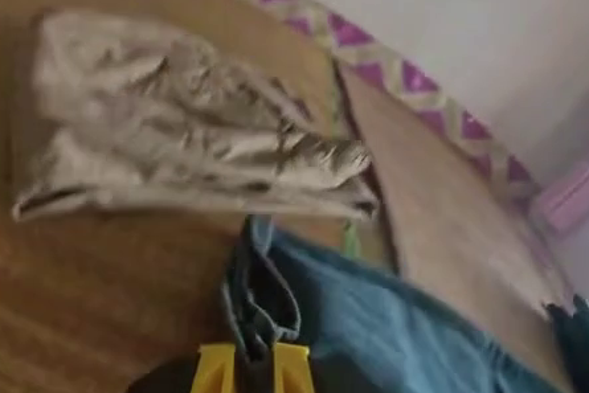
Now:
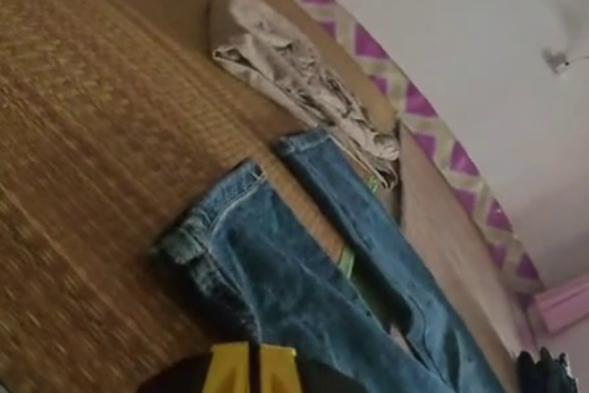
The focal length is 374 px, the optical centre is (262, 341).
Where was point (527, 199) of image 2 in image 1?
[499, 99]
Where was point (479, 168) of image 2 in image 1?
[438, 82]
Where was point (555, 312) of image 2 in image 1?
[560, 213]
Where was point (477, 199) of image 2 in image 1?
[444, 115]
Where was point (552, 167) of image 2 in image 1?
[515, 59]
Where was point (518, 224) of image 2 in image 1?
[495, 128]
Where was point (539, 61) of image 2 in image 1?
out of view
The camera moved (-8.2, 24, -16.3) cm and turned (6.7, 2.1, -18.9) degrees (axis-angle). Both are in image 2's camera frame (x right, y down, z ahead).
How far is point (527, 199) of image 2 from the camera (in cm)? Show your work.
Match in image 1: (499, 99)
Lens distortion: too large to triangulate
Estimated depth ≈ 193.7 cm
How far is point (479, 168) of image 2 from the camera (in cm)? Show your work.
Match in image 1: (438, 82)
Lens distortion: too large to triangulate
Estimated depth ≈ 193.4 cm
